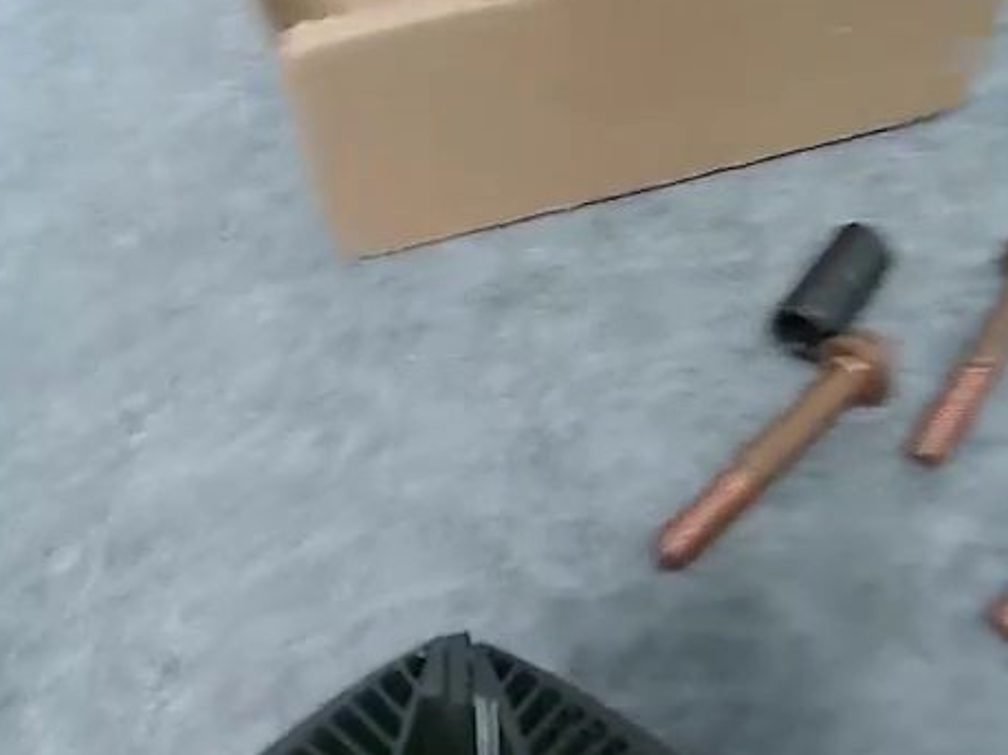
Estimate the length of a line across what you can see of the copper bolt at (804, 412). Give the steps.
Physical span ≈ 7.0 cm
Edge pixels: (658, 536), (884, 346)
Span in pixels = sqrt((884 - 658)^2 + (536 - 346)^2) = 295 px
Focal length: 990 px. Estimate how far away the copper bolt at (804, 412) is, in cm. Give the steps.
Depth = focal length * physical span / span in pixels = 990 * 7.0 / 295 = 23.5 cm
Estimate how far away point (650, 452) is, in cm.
24.0
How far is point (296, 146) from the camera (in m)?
0.30
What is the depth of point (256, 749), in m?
0.21
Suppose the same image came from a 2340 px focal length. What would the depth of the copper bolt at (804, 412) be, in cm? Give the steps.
Depth = focal length * physical span / span in pixels = 2340 * 7.0 / 295 = 55.5 cm
